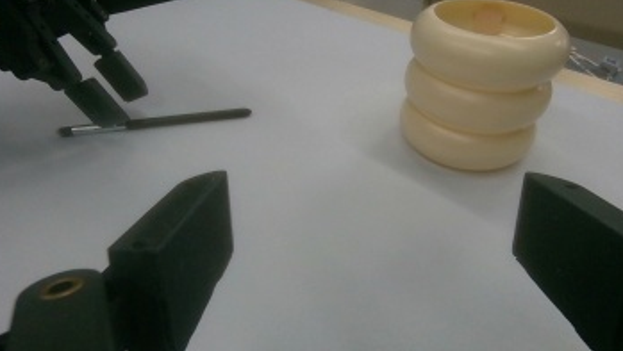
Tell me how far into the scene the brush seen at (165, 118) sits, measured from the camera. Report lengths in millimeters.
It's roughly 336 millimeters from the lens.

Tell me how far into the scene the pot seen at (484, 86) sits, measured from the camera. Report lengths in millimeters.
It's roughly 232 millimeters from the lens.

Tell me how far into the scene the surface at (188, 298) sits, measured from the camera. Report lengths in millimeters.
It's roughly 76 millimeters from the lens.

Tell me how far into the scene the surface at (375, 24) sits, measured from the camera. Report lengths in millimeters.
It's roughly 512 millimeters from the lens.

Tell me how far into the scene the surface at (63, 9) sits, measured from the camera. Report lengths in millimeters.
It's roughly 278 millimeters from the lens.

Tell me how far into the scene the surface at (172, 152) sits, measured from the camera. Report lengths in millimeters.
It's roughly 305 millimeters from the lens.

